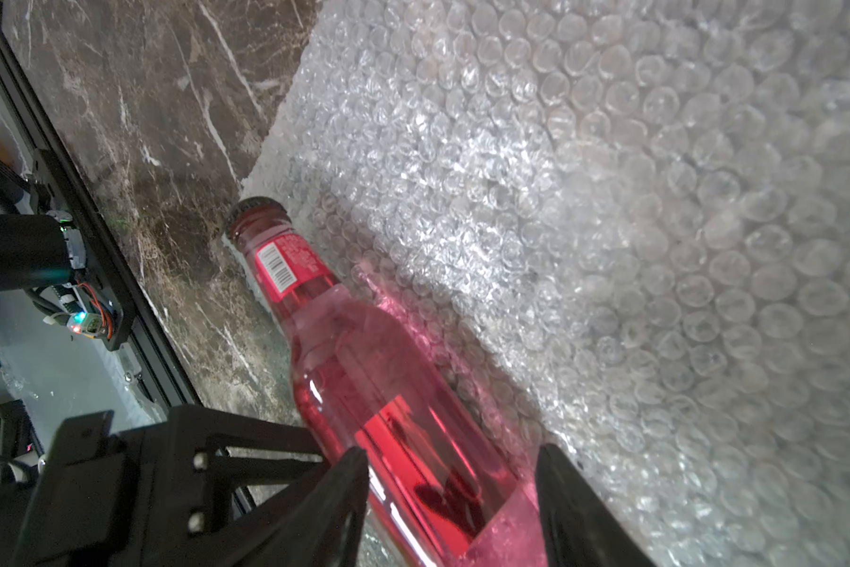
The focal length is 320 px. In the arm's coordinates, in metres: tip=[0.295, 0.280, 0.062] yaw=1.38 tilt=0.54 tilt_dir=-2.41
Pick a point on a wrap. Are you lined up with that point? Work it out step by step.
Wrap: at (638, 246)
Where the gripper would land: (503, 388)
Error right in the image ≈ 0.047 m
Error up in the image ≈ 0.059 m
Image right, in the arm's axes = (cos(yaw), sin(yaw)) = (cos(1.38), sin(1.38)) = (0.190, 0.982)
Image up, in the arm's axes = (-sin(yaw), cos(yaw)) = (-0.982, 0.190)
Move = error right * image right + error up * image up = 0.047 * (0.190, 0.982) + 0.059 * (-0.982, 0.190) = (-0.049, 0.057) m
Goal = tip + move = (0.295, 0.280) + (-0.049, 0.057) = (0.246, 0.337) m
Distance to move = sqrt((-0.049)^2 + 0.057^2) = 0.075 m
Lined up (within 0.02 m)? 0.075 >= 0.02, so no
